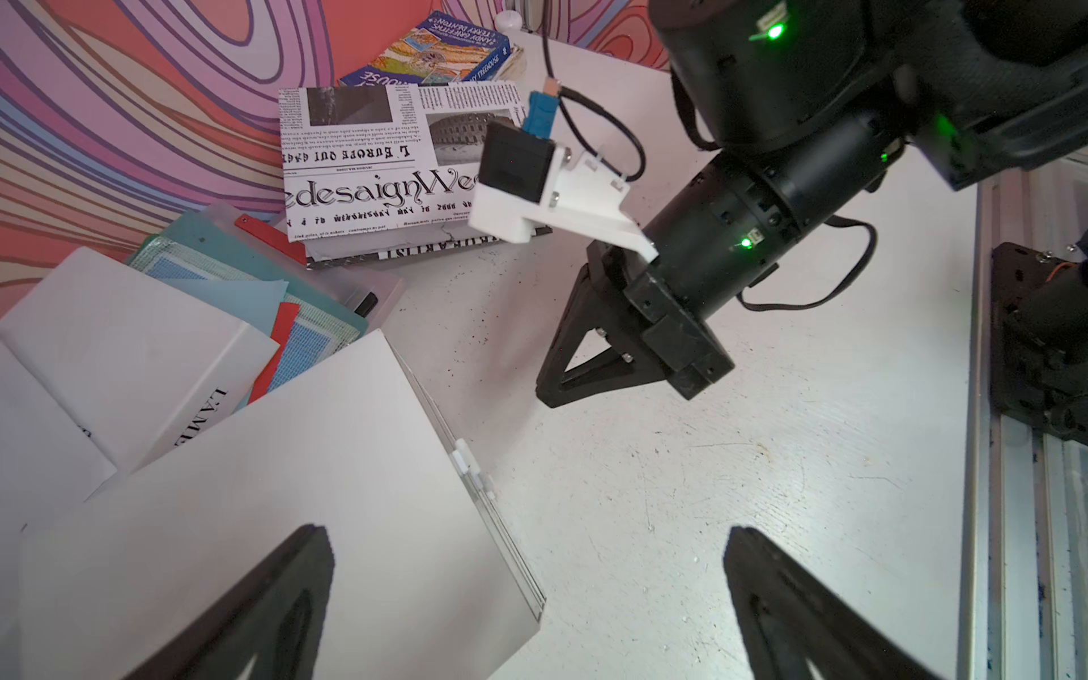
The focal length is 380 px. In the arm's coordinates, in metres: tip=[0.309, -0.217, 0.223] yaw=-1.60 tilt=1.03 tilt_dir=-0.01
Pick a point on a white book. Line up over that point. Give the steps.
White book: pixel (149, 364)
Spot straight below the gripper: (555, 573)
Offset right in the picture ≈ -0.289 m
Offset up in the picture ≈ 0.120 m
Picture right, in the arm's axes = (cos(yaw), sin(yaw)) = (cos(-1.60), sin(-1.60)) = (-0.029, -1.000)
Picture up, in the arm's axes = (-sin(yaw), cos(yaw)) = (1.000, -0.029)
Move = offset right × picture right + offset up × picture up = -0.289 × (-0.029, -1.000) + 0.120 × (1.000, -0.029) = (0.128, 0.286) m
New position = tip + move = (0.309, -0.217) + (0.128, 0.286) = (0.437, 0.069) m
Length of the move = √(0.128² + 0.286²) = 0.313 m
Lined up before the move (within 0.02 m)? 0.313 ≥ 0.02, so no
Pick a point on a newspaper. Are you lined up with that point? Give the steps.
Newspaper: pixel (383, 147)
Spot straight below the gripper: (555, 573)
Offset right in the picture ≈ -0.168 m
Offset up in the picture ≈ 0.348 m
Picture right, in the arm's axes = (cos(yaw), sin(yaw)) = (cos(-1.60), sin(-1.60)) = (-0.029, -1.000)
Picture up, in the arm's axes = (-sin(yaw), cos(yaw)) = (1.000, -0.029)
Move = offset right × picture right + offset up × picture up = -0.168 × (-0.029, -1.000) + 0.348 × (1.000, -0.029) = (0.353, 0.158) m
New position = tip + move = (0.309, -0.217) + (0.353, 0.158) = (0.662, -0.059) m
Length of the move = √(0.353² + 0.158²) = 0.387 m
Lined up (within 0.02 m)? 0.387 ≥ 0.02, so no
